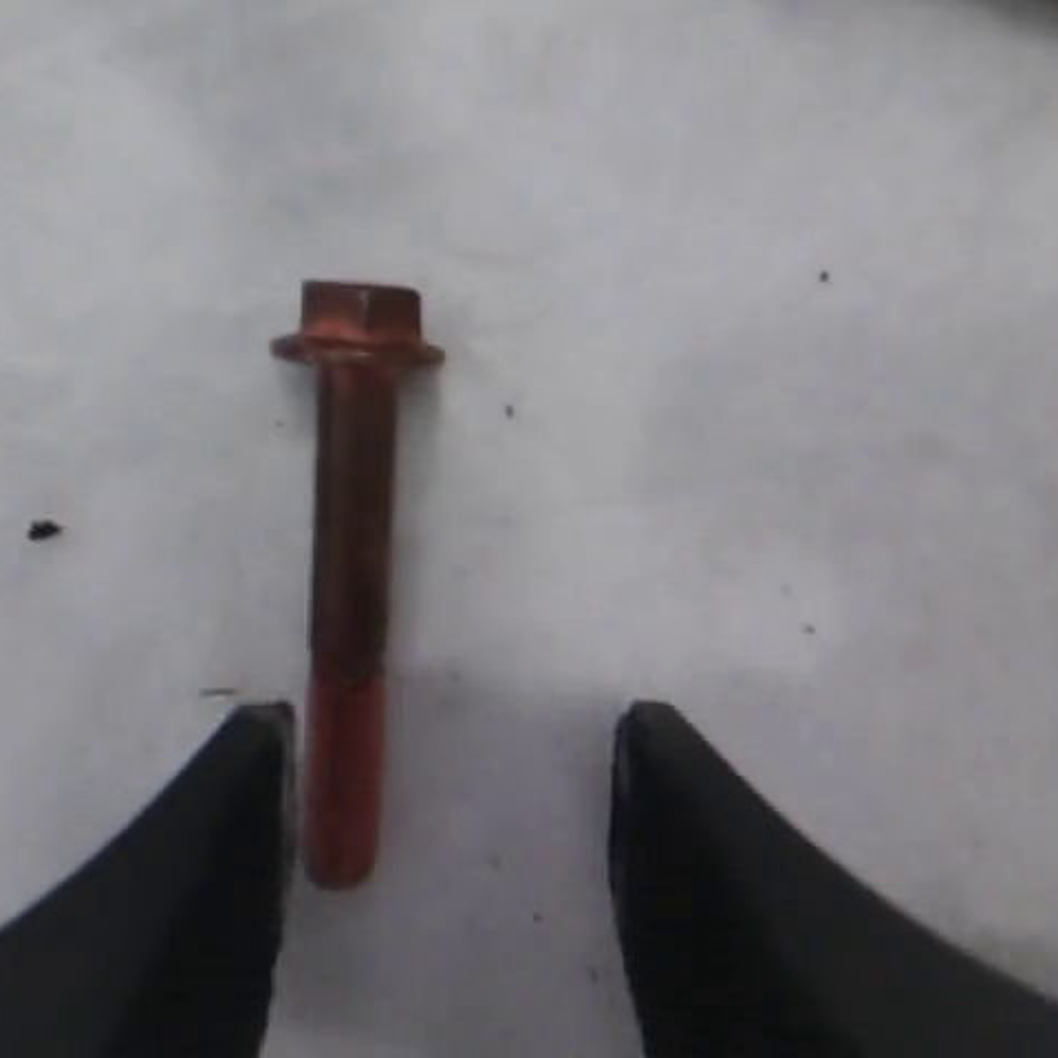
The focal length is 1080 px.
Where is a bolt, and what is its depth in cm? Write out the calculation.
Position in the image: (351, 574)
Edge pixels: (357, 283), (357, 882)
Span in the image = 882 - 283 = 599 px
Actual span ≈ 7.3 cm
Distance from the camera = focal length × actual span / span in the image = 1080 × 7.3 / 599 = 13.2 cm
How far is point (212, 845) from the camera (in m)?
0.086
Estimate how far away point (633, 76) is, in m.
0.126
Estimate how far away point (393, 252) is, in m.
0.129
